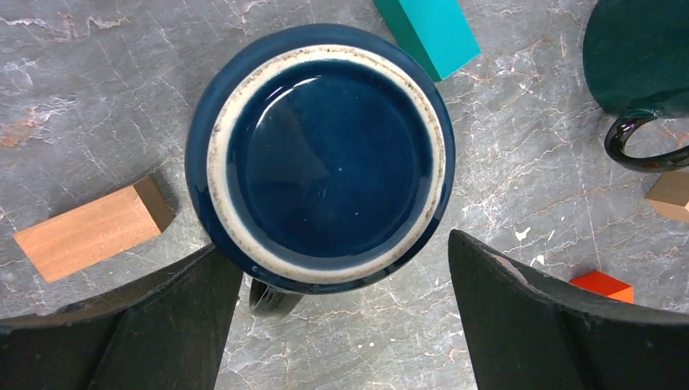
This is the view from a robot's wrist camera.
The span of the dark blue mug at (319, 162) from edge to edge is 7.8 centimetres.
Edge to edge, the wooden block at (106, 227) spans 2.4 centimetres.
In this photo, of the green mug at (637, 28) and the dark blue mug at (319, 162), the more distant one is the green mug.
